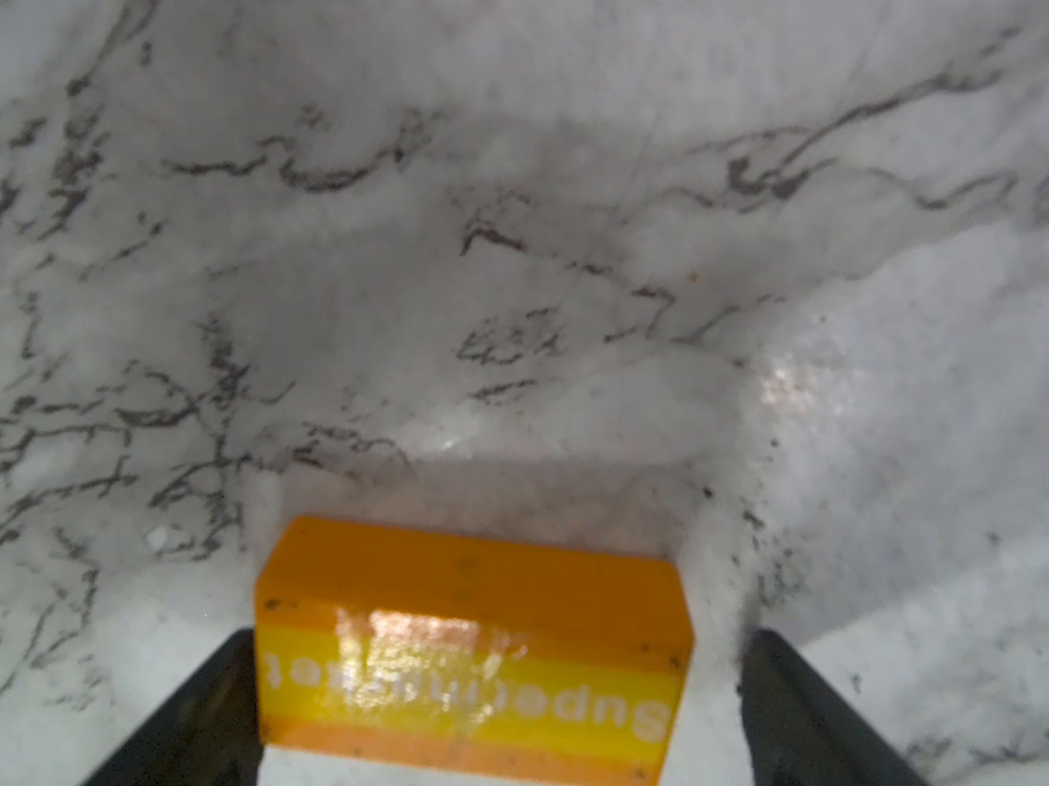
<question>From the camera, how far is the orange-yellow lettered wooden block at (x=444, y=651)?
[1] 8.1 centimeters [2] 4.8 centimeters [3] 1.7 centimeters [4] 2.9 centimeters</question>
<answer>1</answer>
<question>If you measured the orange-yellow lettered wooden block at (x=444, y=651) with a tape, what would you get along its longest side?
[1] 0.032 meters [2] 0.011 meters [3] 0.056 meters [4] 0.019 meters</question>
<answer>3</answer>
